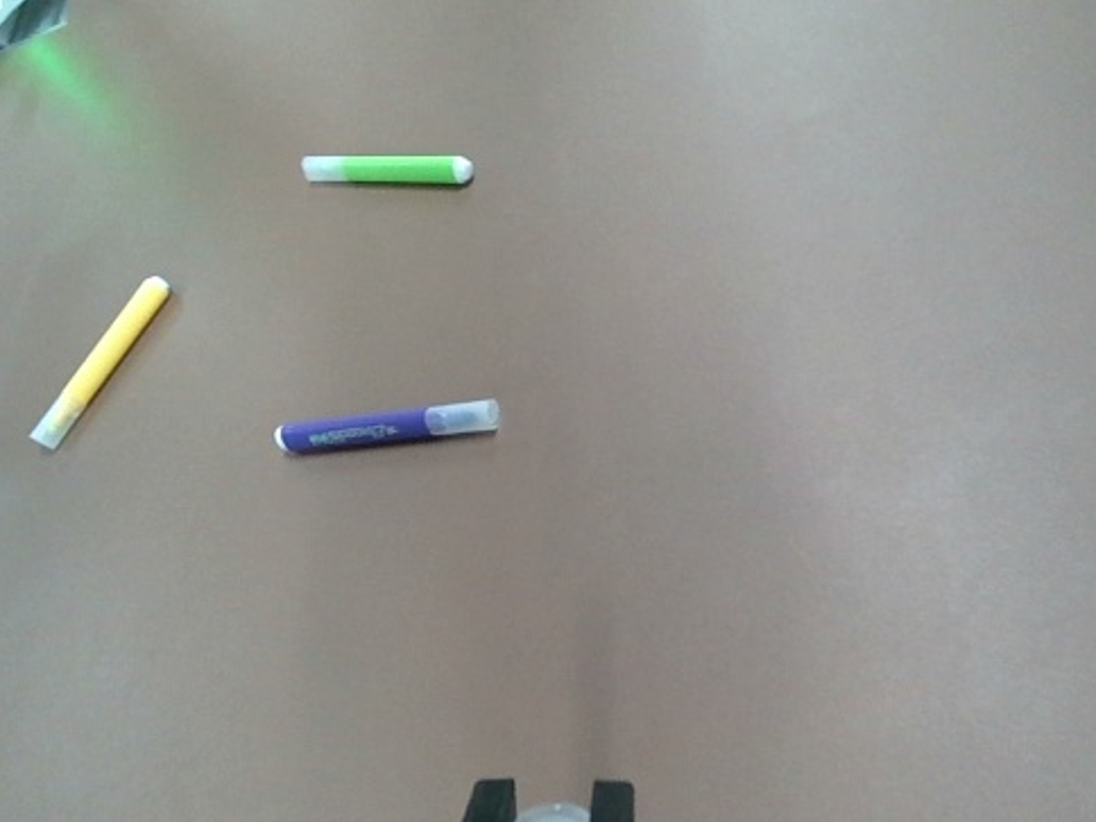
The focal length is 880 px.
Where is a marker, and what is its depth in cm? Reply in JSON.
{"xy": [150, 295], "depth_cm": 57.9}
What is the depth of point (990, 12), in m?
0.46
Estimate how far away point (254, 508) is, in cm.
47.8
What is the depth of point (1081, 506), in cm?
33.6
